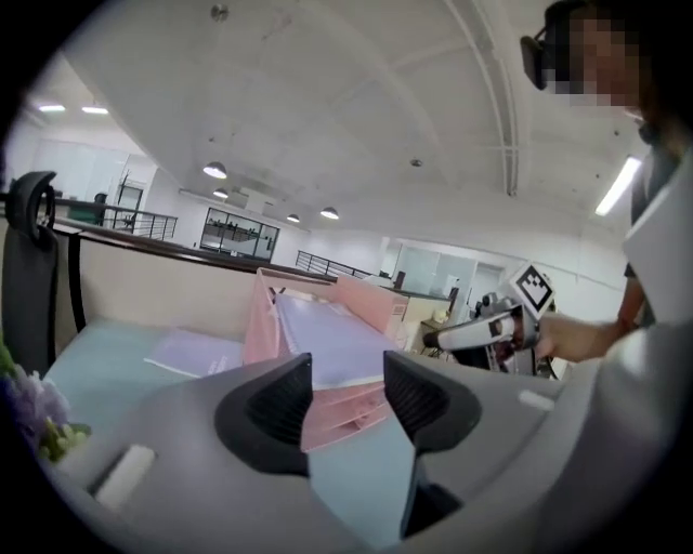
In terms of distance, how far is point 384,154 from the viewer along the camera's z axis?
299.1cm

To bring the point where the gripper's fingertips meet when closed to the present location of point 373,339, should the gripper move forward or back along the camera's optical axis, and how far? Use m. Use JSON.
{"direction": "forward", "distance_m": 0.181}

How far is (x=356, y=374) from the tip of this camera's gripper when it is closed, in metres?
0.081

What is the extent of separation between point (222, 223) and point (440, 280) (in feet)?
27.310

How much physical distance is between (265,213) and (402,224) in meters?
5.110

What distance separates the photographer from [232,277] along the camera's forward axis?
0.473 metres

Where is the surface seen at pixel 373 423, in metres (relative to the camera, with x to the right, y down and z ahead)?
(0.060, 0.368, 0.314)

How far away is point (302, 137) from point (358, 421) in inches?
170.64

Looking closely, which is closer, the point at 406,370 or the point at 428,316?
the point at 406,370

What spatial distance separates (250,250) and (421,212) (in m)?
6.361

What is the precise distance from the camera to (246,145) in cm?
306.7

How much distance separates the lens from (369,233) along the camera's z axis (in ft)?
15.475

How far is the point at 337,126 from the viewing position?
2451 millimetres

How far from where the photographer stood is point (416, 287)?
522.6 cm

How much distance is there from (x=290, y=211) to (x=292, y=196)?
0.662 meters

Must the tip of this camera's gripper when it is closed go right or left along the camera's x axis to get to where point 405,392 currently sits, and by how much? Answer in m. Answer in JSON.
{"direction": "right", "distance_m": 0.020}

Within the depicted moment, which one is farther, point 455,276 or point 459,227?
point 455,276

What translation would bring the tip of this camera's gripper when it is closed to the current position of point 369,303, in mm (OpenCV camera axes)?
(43, 17, 277)

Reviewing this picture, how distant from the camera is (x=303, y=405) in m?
0.075

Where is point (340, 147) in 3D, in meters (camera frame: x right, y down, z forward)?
(-0.182, -2.816, 3.065)

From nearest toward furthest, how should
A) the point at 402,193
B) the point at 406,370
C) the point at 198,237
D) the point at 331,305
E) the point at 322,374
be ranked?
the point at 406,370 < the point at 322,374 < the point at 331,305 < the point at 402,193 < the point at 198,237

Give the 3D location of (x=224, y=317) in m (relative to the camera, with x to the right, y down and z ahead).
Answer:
(-0.427, 0.149, 0.471)

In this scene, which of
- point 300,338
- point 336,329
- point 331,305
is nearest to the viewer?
point 300,338

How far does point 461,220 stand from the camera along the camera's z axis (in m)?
3.044

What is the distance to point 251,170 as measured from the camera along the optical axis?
4252 mm

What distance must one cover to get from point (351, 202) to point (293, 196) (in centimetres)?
240.6

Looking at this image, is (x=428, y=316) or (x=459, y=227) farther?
(x=459, y=227)
